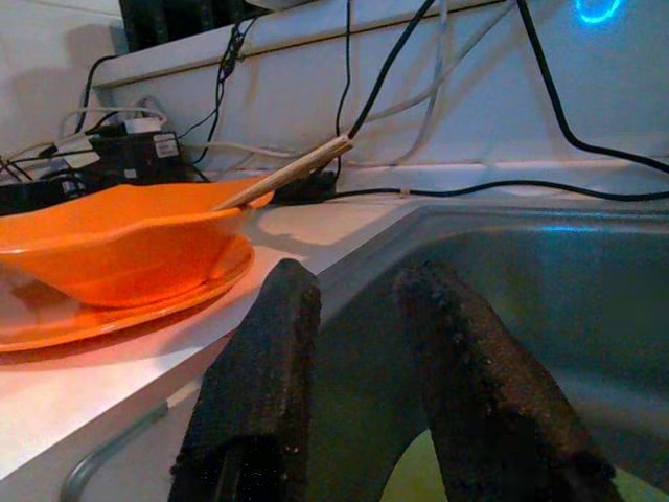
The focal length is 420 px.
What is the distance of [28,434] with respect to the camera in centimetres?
16.9

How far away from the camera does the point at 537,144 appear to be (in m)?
0.437

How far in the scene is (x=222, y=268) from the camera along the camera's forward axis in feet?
0.962

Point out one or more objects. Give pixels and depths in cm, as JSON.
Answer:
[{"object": "flat orange plate", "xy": [125, 314], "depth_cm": 24.9}, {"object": "pale wooden stick", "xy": [287, 173], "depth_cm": 23.9}]

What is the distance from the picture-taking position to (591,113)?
0.395 metres

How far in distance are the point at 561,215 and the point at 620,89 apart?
0.125 meters

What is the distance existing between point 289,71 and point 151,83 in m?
0.299

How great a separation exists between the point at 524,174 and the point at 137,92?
0.645m

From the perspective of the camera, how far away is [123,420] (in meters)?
0.169

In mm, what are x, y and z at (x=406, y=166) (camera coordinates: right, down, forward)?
(87, -97, 519)

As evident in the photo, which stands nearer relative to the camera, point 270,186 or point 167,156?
point 270,186

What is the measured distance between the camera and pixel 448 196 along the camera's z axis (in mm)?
491

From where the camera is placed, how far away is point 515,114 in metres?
0.434

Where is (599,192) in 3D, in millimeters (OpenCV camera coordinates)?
(255, -51, 406)

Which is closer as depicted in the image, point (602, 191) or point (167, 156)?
point (602, 191)

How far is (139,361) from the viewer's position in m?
0.213

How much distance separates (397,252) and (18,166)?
2.171ft

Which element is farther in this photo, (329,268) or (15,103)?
(15,103)
